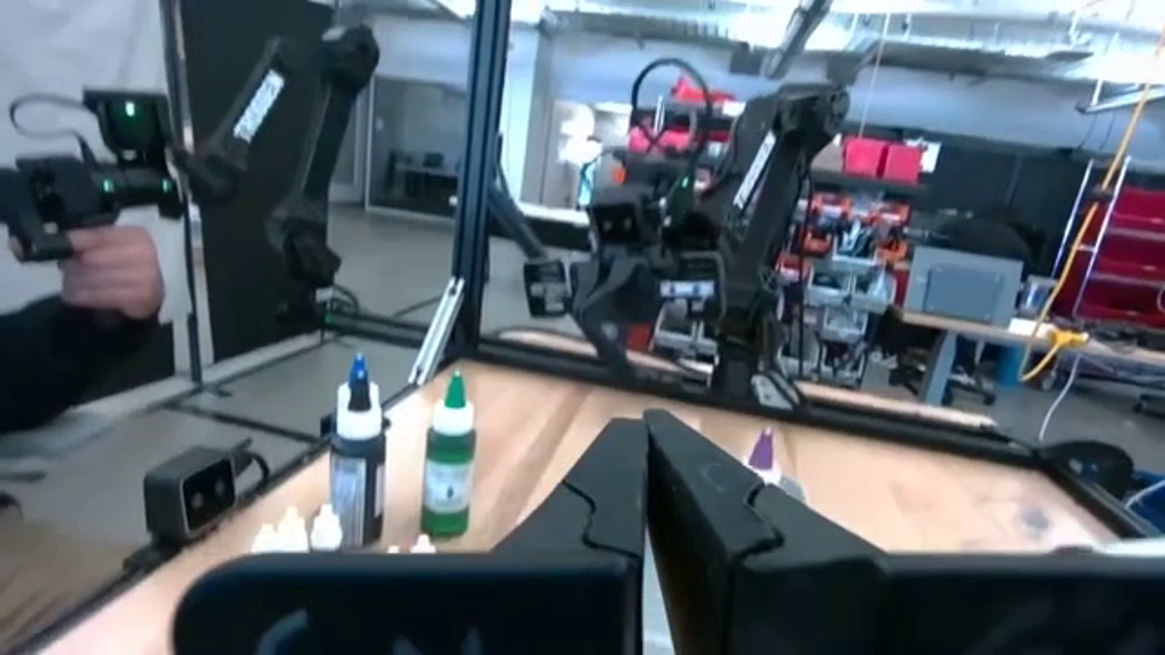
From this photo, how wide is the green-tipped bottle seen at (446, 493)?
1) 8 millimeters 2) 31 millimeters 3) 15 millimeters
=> 2
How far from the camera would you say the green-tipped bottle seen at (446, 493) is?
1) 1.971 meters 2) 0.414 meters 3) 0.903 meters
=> 2
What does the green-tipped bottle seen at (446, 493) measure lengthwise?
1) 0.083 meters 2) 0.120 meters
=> 2
